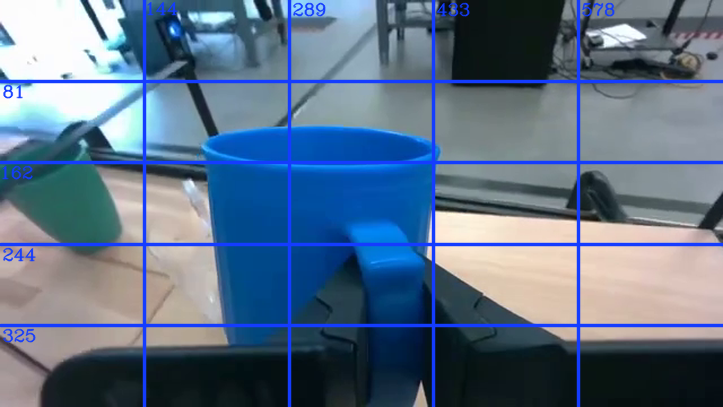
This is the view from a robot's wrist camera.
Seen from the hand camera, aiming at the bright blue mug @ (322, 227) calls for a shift up.
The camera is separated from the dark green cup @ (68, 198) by 34.5 cm.
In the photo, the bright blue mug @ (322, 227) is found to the left of the gripper.
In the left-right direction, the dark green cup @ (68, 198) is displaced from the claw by 28.7 cm to the left.
